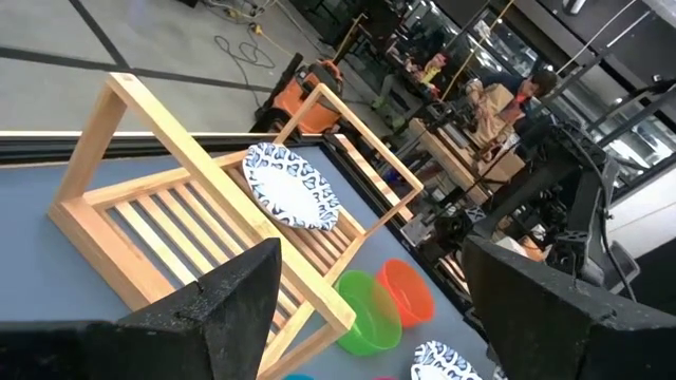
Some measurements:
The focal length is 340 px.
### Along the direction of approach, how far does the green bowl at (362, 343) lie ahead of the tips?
About 26.2 cm

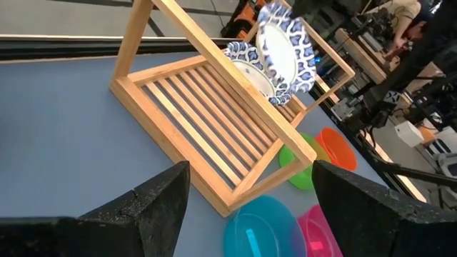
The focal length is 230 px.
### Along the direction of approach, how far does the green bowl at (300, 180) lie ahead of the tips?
About 29.5 cm

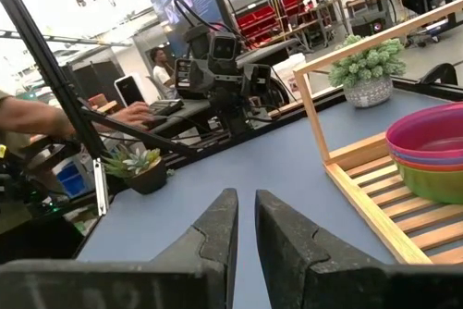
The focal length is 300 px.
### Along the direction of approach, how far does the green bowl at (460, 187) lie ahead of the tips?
About 15.1 cm

